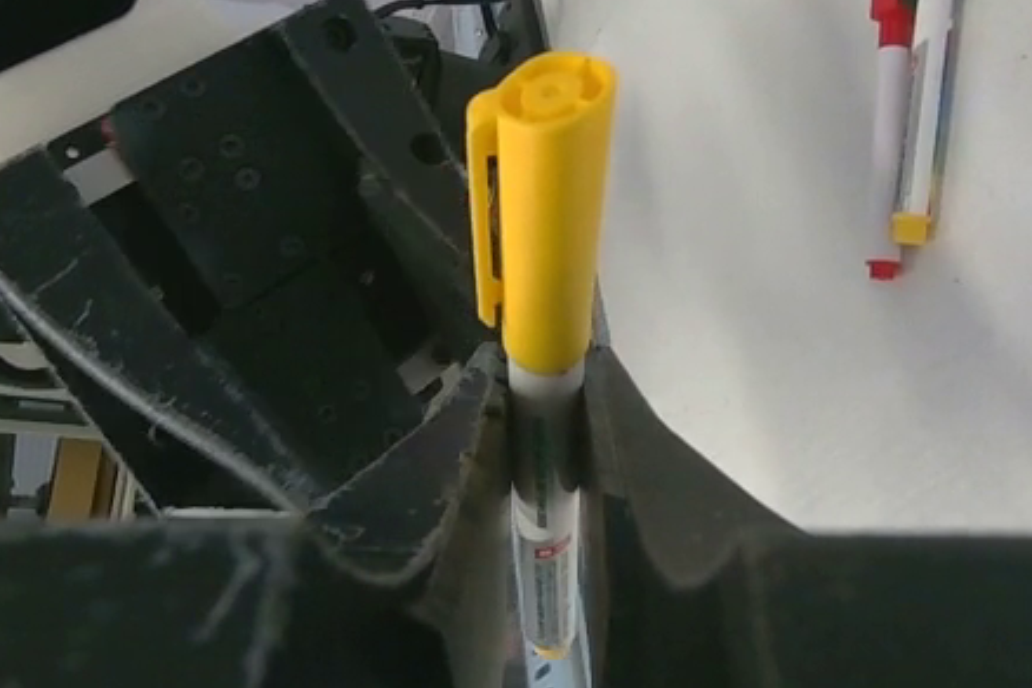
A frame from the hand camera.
* **breadth of the yellow pen cap near (540, 128):** 1.4 centimeters
* **sensor-to-yellow pen cap near (540, 128) distance:** 8.7 centimeters
* **est. distance the yellow pen cap near (540, 128) to the white pen barrel near (545, 399):** 4.6 centimeters
* **depth of the white pen barrel near (545, 399):** 12.1 centimeters
